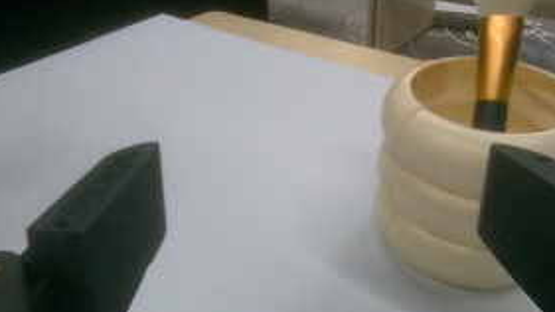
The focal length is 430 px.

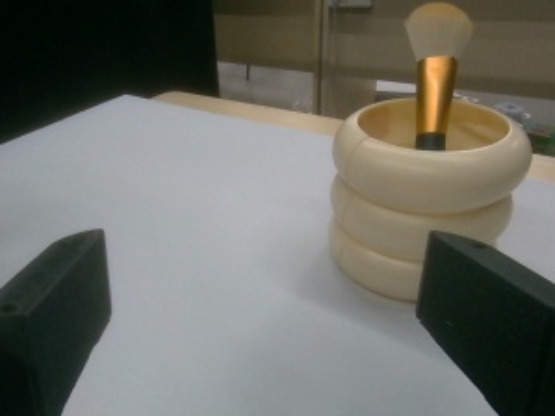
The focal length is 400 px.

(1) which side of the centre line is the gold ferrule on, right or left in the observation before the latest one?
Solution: right
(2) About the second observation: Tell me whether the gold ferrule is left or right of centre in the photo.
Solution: right
